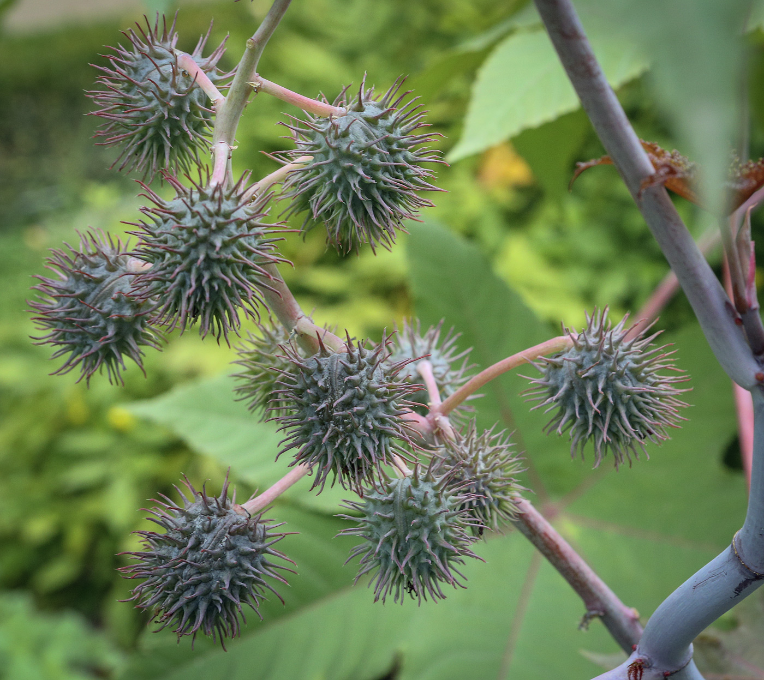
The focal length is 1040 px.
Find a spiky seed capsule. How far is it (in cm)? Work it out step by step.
Pixel: (360, 169)
Endpoints: (327, 241), (402, 79)
Size in pixels = √((402 − 327)² + (241 − 79)²) = 179 px
True size ≈ 3.0 cm
Depth = focal length × true size / size in pixels = 1040 × 3.0 / 179 = 17.4 cm
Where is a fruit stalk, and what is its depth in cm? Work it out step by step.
Pixel: (296, 98)
Endpoints: (248, 82), (343, 115)
Size in pixels = √((343 − 248)² + (115 − 82)²) = 101 px
True size ≈ 1.7 cm
Depth = focal length × true size / size in pixels = 1040 × 1.7 / 101 = 17.5 cm
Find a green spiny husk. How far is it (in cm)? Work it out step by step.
Pixel: (206, 256)
Endpoints: (200, 332), (211, 186)
Size in pixels = √((211 − 200)² + (332 − 186)²) = 146 px
True size ≈ 2.4 cm
Depth = focal length × true size / size in pixels = 1040 × 2.4 / 146 = 17.1 cm
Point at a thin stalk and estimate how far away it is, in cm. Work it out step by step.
Pixel: (580, 576)
Endpoints: (517, 503), (636, 642)
Size in pixels = √((636 − 517)² + (642 − 503)²) = 183 px
True size ≈ 3.3 cm
Depth = focal length × true size / size in pixels = 1040 × 3.3 / 183 = 18.8 cm
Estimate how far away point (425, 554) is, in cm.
17.3
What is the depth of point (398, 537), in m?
0.174
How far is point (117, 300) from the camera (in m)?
0.187
